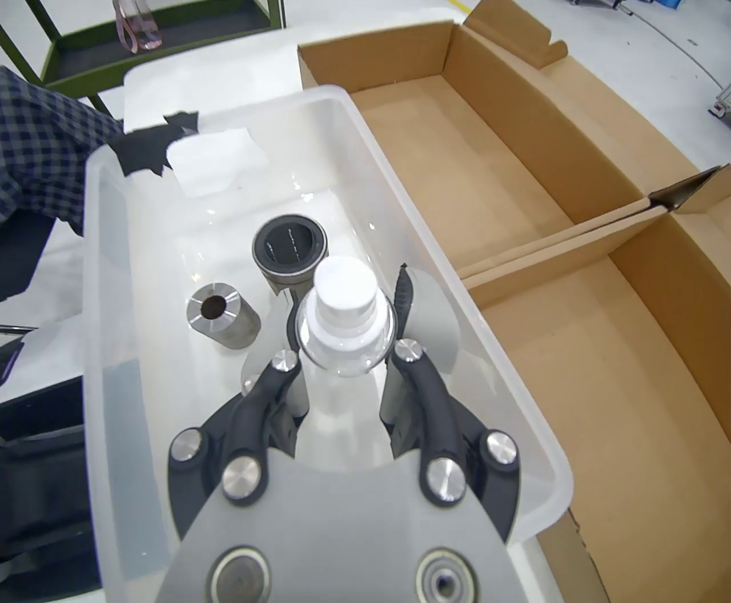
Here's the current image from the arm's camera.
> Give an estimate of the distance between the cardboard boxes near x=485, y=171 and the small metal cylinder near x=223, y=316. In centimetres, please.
31.1 centimetres.
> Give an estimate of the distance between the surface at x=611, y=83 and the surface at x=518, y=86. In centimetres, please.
225.7 centimetres.
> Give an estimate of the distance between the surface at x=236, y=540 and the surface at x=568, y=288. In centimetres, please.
30.6 centimetres.
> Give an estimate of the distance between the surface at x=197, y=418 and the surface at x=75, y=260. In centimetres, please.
108.5 centimetres.
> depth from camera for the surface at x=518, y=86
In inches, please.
11.2 inches.
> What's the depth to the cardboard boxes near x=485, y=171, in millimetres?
307 millimetres.
